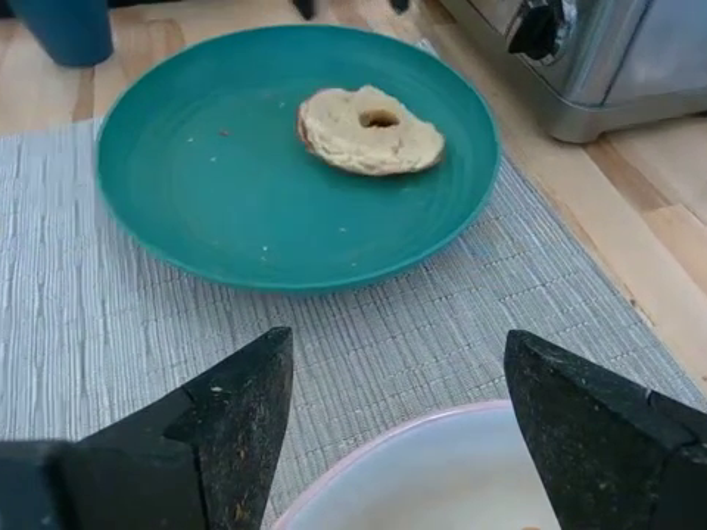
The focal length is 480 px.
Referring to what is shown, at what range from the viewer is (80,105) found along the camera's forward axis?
396mm

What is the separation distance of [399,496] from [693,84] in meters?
0.372

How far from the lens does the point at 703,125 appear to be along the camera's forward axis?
15.14 inches

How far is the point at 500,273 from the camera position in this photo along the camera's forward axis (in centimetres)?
29.2

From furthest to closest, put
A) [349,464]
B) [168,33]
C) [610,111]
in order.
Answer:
1. [168,33]
2. [610,111]
3. [349,464]

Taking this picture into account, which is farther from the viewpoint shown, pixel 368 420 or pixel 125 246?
pixel 125 246

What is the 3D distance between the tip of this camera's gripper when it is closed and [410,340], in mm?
156

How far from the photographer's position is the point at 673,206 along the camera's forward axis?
1.078 ft

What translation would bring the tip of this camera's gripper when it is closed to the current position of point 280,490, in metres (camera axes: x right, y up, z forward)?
(-0.045, -0.083, 0.106)

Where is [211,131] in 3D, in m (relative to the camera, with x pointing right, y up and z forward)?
(-0.104, 0.098, 0.353)

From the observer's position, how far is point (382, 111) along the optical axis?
0.340m

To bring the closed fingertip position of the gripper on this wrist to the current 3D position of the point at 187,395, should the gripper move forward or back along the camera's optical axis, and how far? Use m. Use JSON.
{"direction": "back", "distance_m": 0.037}

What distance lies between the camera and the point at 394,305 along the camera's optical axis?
277 millimetres

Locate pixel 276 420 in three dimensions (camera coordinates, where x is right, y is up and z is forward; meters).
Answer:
(-0.015, -0.031, 0.095)

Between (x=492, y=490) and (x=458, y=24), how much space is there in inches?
17.83

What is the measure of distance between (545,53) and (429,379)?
25.0 cm

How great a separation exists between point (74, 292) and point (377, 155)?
20.3cm

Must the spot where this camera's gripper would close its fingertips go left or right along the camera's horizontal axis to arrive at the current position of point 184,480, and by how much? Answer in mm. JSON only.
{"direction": "left", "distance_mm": 32}

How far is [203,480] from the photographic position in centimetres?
6.3

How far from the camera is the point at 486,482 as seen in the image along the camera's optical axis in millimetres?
171

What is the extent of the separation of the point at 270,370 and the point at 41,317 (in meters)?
0.242

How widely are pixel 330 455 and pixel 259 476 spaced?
14.8cm

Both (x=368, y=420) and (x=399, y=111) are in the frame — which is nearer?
(x=368, y=420)

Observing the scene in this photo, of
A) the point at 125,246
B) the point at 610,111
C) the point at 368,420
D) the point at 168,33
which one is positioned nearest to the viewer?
the point at 368,420

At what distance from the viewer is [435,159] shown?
32.2 centimetres

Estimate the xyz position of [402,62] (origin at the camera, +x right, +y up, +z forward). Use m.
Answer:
(0.039, 0.159, 0.374)

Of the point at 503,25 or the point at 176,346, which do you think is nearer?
the point at 176,346
